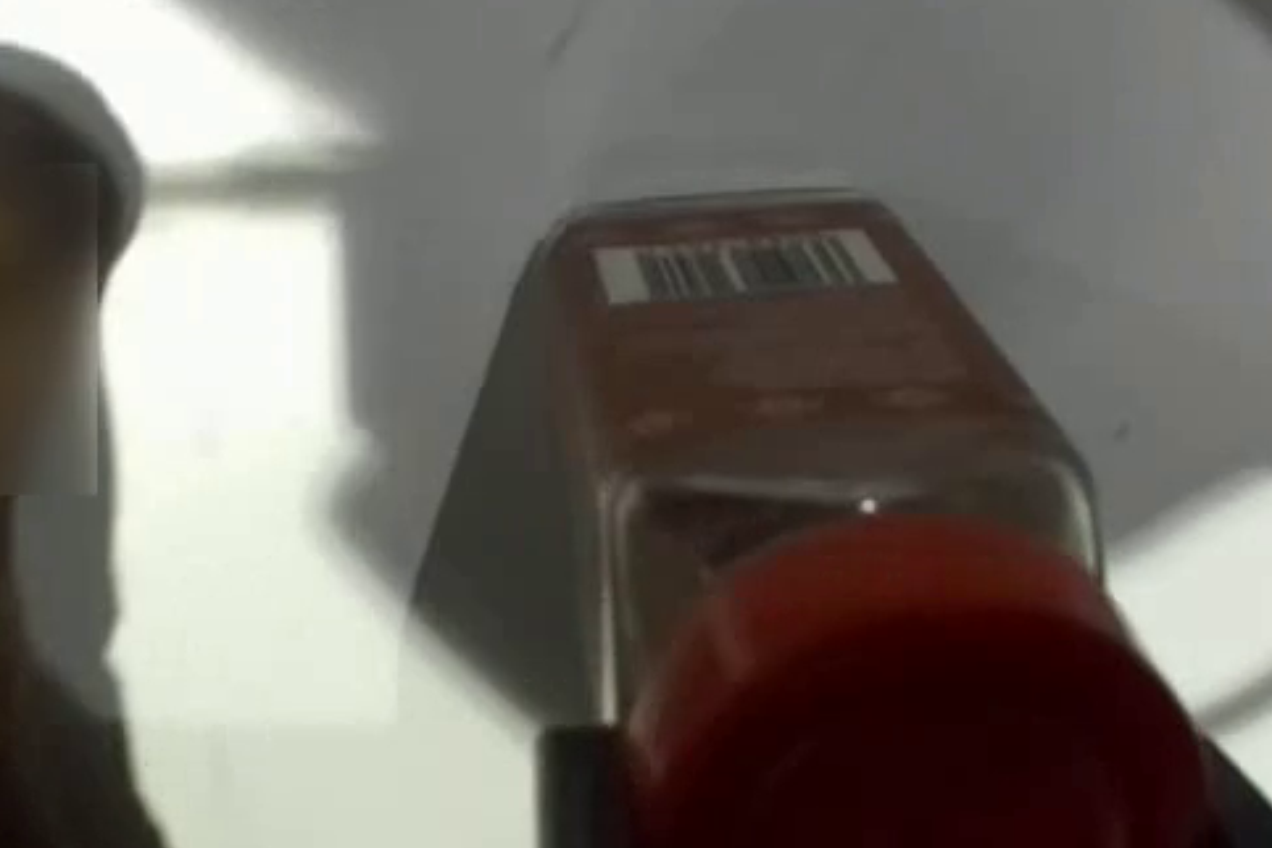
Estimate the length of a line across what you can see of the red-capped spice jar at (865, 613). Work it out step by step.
True size ≈ 4.3 cm
Edge pixels: (595, 678), (1098, 559)
Size in pixels = √((1098 - 595)² + (678 - 559)²) = 517 px
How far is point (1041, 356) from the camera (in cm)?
24.5
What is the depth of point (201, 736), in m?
0.258
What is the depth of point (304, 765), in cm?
26.0
